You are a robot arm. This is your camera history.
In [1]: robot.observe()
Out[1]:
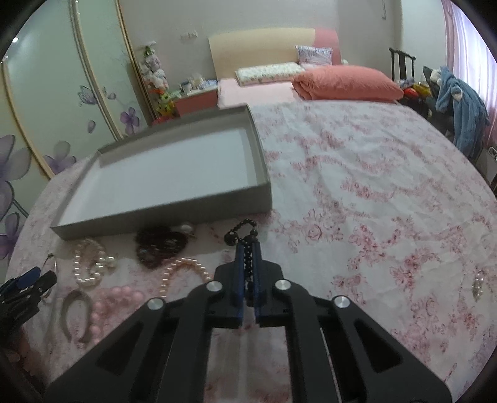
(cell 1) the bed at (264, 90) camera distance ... 53.2 inches.
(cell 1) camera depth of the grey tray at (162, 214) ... 6.4 inches.
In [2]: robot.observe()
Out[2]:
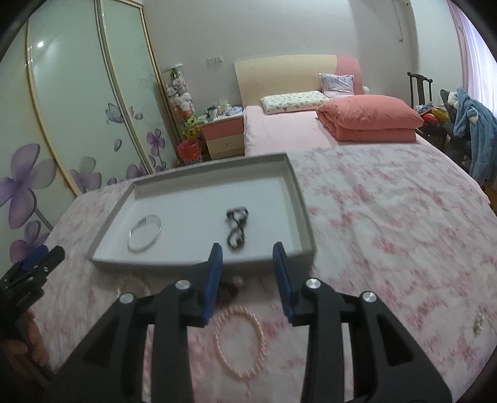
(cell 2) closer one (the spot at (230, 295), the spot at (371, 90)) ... The spot at (230, 295).
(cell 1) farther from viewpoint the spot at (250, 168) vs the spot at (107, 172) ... The spot at (107, 172).
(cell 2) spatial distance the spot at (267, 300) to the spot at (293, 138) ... 45.8 inches.
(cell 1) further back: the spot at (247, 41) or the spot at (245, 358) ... The spot at (247, 41).
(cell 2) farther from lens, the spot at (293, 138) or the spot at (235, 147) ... The spot at (235, 147).
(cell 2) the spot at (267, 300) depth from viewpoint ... 6.7 inches.
